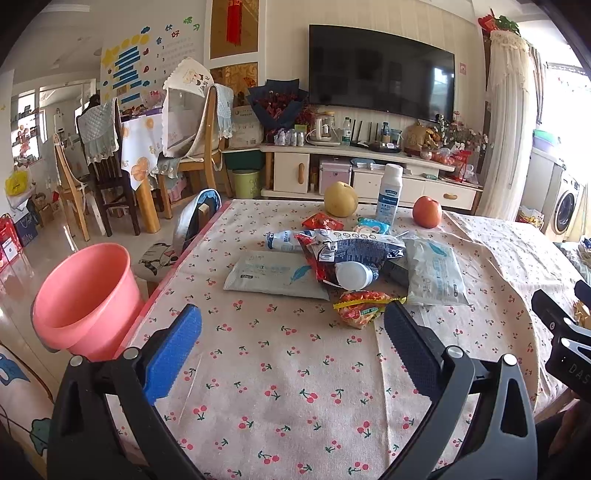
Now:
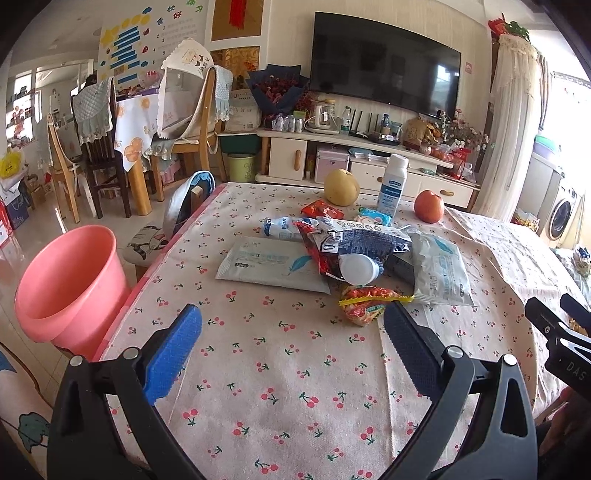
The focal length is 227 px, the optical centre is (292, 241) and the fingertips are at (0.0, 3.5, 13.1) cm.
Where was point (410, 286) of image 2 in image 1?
[405, 289]
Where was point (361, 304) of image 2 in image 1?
[354, 307]
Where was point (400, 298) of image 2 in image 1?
[395, 300]
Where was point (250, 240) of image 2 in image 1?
[255, 253]
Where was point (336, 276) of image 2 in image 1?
[333, 283]
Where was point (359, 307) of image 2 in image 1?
[353, 310]
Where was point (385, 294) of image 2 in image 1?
[377, 297]
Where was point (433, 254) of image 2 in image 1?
[427, 258]
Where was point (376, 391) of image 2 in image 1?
[372, 388]
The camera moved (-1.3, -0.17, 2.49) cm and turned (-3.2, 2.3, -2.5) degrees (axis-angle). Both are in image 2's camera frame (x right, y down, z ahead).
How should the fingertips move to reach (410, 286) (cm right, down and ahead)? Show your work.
Same point in image 1: (405, 289)
Lens distortion: too large to triangulate
Depth ≈ 29.4 cm
Right of the camera ≈ 17.3 cm
Down from the camera ≈ 6.6 cm
Offset = (right, down, depth) - fingertips = (17.3, 6.6, 29.4) - (0.0, 3.5, 13.1) = (17.3, 3.1, 16.3) cm
Between the fingers? no
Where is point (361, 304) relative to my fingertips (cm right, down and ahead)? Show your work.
Same point in image 1: (354, 307)
Lens distortion: small
Without the rotation = (354, 307) rotated by (3.2, -2.3, 2.5) degrees = (341, 295)
Disparity in x = 341 - 361 = -20 px
Pixels from centre = 341 - 292 = 49 px
Depth = (focal length × move right - pixels from centre × move ahead) / disparity = (227 × (-1.3) - 49 × 2.49) / (-20) = (-295.1 - 122.01) / (-20) = -417.11 / (-20) = 20.9 cm
Right of the camera ≈ 6.8 cm
Down from the camera ≈ 6.2 cm
Offset = (right, down, depth) - fingertips = (6.8, 6.2, 20.9) - (0.0, 3.5, 13.1) = (6.8, 2.7, 7.8) cm
Between the fingers? no
